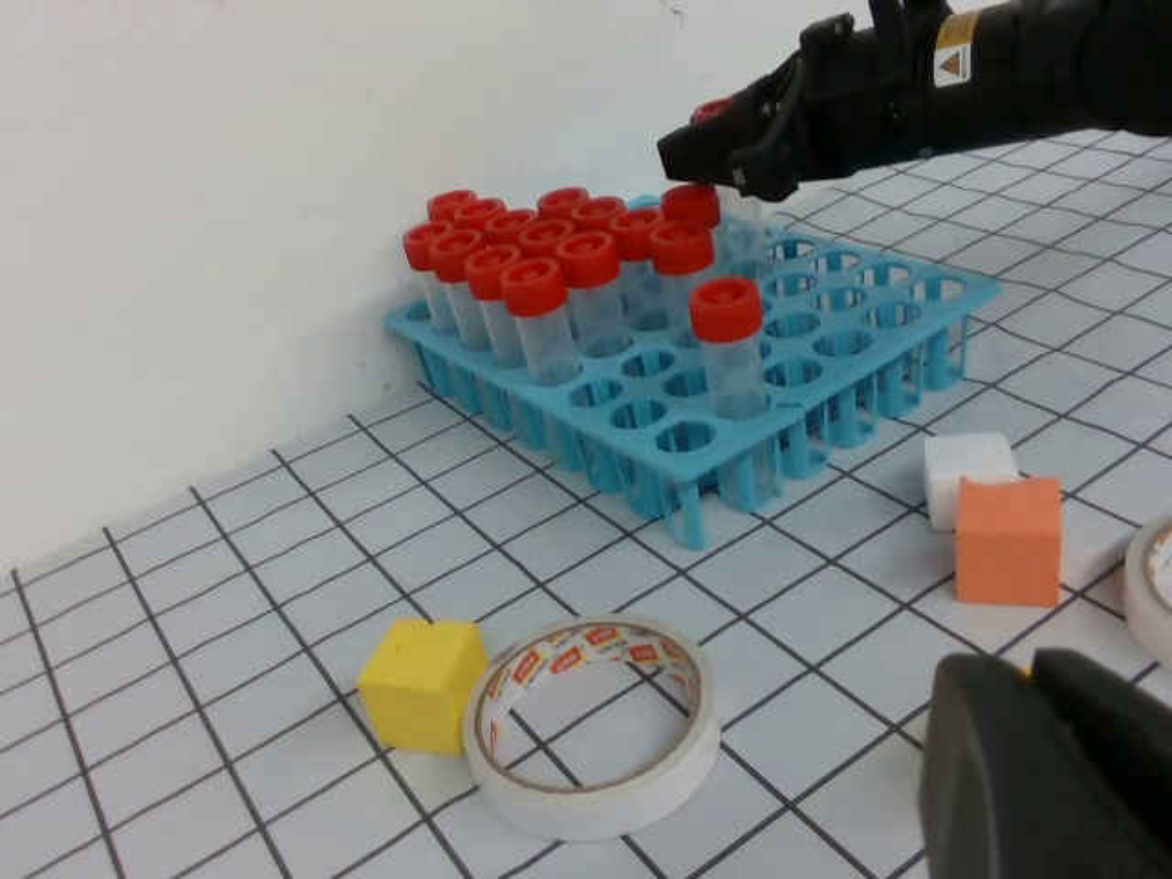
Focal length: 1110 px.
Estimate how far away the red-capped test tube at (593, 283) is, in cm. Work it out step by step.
Physical size: about 6.0 cm
Endpoints: (581, 234), (611, 353)
Apparent size = sqrt((611 - 581)^2 + (353 - 234)^2) = 123 px
Depth = focal length * physical size / apparent size = 1110 * 6.0 / 123 = 54.1 cm
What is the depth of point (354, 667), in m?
0.462
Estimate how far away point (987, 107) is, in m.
0.428
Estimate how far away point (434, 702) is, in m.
0.397
